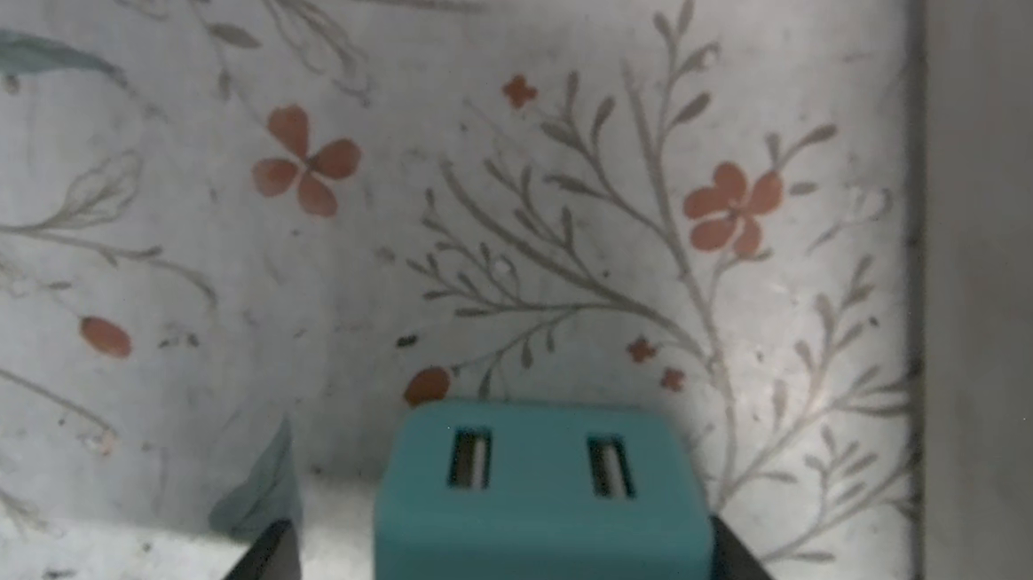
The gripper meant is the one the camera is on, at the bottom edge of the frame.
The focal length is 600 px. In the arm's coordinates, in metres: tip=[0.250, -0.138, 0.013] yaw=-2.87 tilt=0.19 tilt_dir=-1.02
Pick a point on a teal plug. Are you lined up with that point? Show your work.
Teal plug: pixel (540, 517)
Spot straight below the gripper: (487, 559)
Gap right in the image ~ 0.007 m
Gap up in the image ~ 0.023 m
Image right, in the arm's axes = (cos(yaw), sin(yaw)) = (cos(-2.87), sin(-2.87)) = (-0.963, -0.268)
Image up, in the arm's axes = (-sin(yaw), cos(yaw)) = (0.268, -0.963)
Move = gap right * image right + gap up * image up = 0.007 * (-0.963, -0.268) + 0.023 * (0.268, -0.963) = (-0.001, -0.024) m
Goal = tip + move = (0.250, -0.138) + (-0.001, -0.024) = (0.249, -0.162) m
Distance to move = sqrt((-0.001)**2 + (-0.024)**2) = 0.024 m
Lined up (within 0.02 m)? 0.024 >= 0.02, so no
